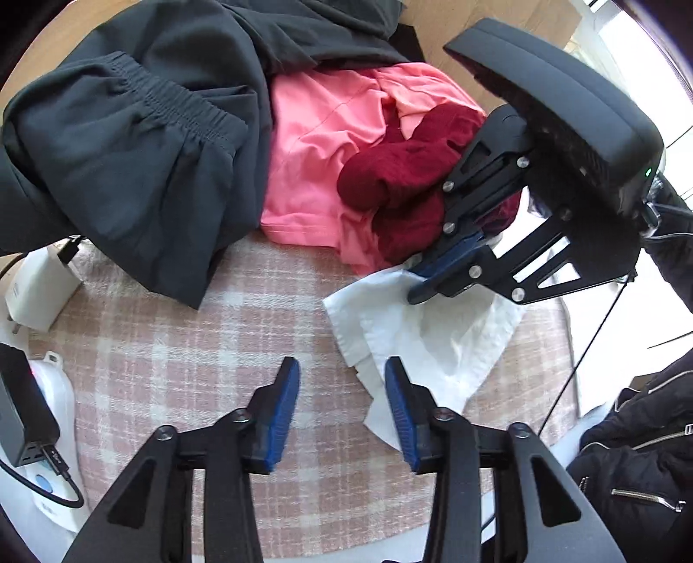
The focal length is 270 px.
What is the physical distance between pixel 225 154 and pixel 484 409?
281 mm

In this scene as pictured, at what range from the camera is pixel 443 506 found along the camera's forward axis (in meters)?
0.043

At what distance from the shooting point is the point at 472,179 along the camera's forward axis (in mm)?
115

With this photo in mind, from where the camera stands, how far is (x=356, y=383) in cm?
17.4

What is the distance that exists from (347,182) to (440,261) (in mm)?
74

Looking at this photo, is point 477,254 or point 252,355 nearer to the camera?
point 477,254

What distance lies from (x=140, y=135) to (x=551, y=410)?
1.554ft

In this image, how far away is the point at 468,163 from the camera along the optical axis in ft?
0.377

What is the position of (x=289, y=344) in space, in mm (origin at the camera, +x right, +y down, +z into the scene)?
(-35, 34, 168)

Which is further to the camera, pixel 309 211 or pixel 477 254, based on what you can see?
pixel 309 211

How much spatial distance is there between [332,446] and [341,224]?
149 millimetres

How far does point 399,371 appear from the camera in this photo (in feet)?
0.343

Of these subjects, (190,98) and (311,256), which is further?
(311,256)

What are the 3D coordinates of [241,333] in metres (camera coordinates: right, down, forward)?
(-0.064, 0.026, 0.160)

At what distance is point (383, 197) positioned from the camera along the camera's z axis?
148 mm

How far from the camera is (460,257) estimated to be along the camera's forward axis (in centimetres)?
12.5

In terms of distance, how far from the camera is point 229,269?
6.64 inches
